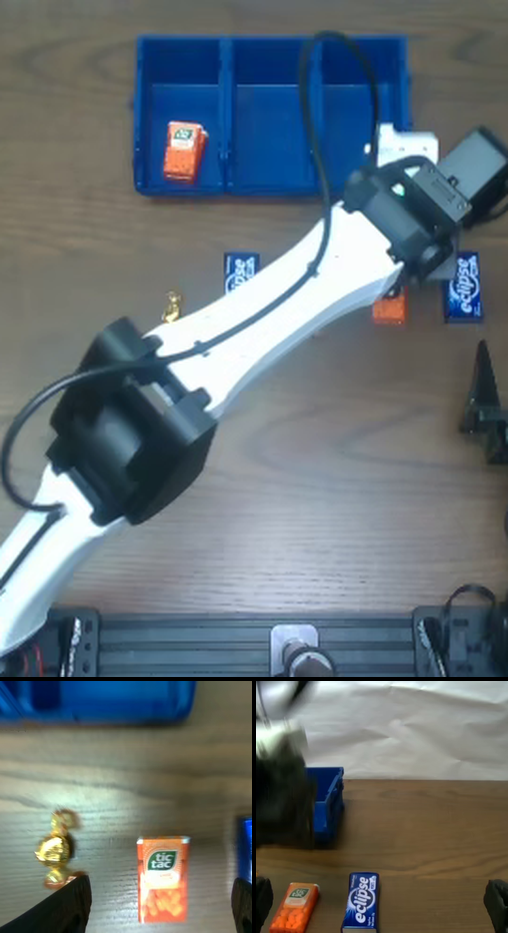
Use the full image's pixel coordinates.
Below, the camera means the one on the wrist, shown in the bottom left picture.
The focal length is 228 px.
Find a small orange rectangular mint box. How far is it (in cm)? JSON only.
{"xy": [161, 878], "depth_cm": 16.9}
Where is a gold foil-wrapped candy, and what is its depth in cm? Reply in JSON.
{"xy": [54, 849], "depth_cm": 17.1}
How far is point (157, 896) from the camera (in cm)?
16.8
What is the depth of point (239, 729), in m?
0.191
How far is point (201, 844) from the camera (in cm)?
19.2
